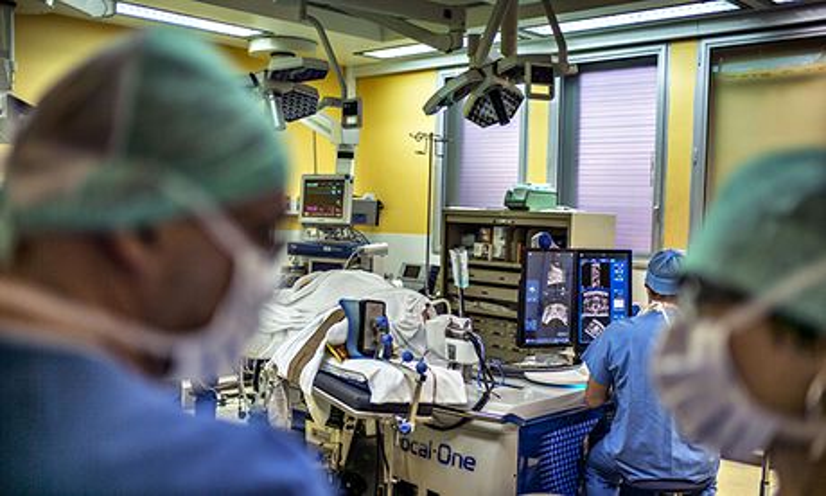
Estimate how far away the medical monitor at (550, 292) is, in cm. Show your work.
Edge pixels: (548, 249), (544, 347)
True size: about 40.6 cm
Size in the image = sqrt((548 - 544)^2 + (347 - 249)^2) = 98 px
Focal length: about 790 px
Distance from the camera = focal length * true size / size in the image = 790 * 40.6 / 98 = 327.3 cm
